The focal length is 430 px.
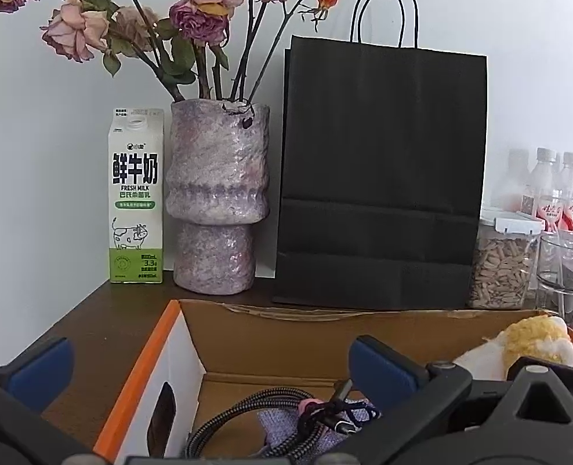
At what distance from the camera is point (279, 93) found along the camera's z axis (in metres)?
0.578

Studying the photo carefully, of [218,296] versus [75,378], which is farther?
[218,296]

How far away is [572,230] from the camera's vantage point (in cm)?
58.0

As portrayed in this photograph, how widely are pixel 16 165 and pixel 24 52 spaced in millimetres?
193

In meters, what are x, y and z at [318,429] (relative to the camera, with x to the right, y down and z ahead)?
(0.021, 0.107, 0.219)

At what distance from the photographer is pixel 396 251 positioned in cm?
52.7

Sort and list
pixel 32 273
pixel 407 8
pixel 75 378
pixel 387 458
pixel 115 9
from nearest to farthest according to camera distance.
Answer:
pixel 387 458
pixel 75 378
pixel 115 9
pixel 407 8
pixel 32 273

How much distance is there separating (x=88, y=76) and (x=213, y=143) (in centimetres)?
27.1

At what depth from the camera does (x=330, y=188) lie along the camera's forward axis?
51.7 centimetres

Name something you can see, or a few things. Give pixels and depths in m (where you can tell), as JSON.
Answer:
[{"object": "milk carton", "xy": [134, 204], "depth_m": 0.533}, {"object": "braided cable", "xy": [244, 415]}, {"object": "open cardboard box", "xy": [262, 347], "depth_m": 0.339}, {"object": "black paper bag", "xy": [380, 180], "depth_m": 0.516}]

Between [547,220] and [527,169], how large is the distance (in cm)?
9.2

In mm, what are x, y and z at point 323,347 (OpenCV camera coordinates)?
(31, 92, 341)

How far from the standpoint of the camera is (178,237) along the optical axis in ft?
1.810

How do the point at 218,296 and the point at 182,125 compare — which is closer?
the point at 182,125

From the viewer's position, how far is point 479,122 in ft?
1.594

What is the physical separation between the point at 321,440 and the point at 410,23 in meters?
0.568

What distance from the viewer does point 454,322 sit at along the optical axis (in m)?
0.343

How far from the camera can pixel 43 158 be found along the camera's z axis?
2.007 feet
